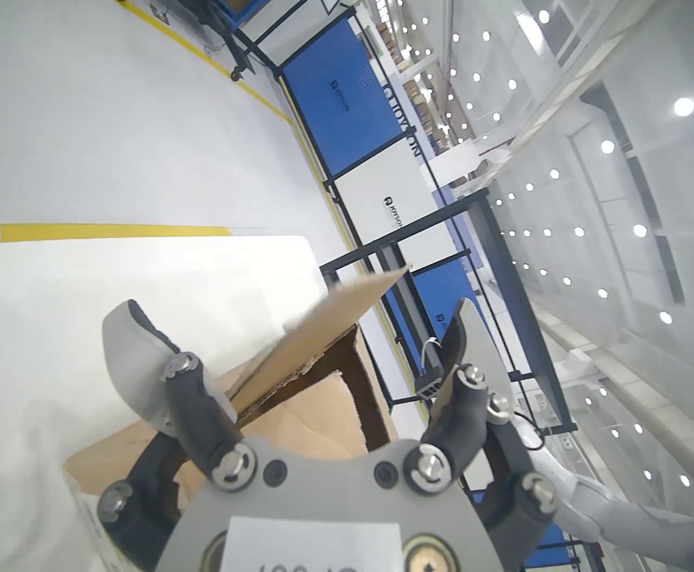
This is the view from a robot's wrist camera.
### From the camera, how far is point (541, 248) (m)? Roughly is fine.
5.0 m

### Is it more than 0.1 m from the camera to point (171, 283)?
yes

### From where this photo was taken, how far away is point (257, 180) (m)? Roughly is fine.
1.9 m

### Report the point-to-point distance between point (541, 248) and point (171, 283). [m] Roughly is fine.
6.4 m

